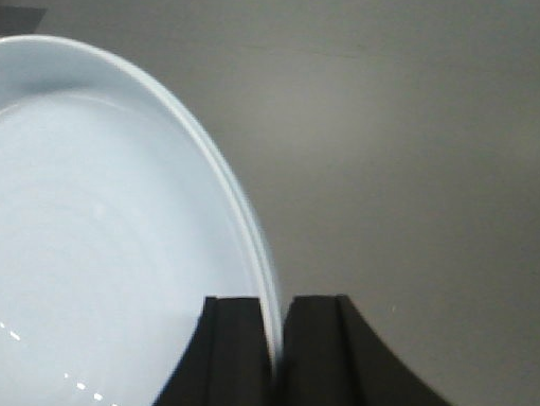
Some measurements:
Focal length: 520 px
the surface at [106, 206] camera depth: 151 mm
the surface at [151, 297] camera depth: 144 mm
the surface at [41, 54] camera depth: 150 mm
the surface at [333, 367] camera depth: 91 mm
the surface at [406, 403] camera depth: 76 mm
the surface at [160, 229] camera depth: 145 mm
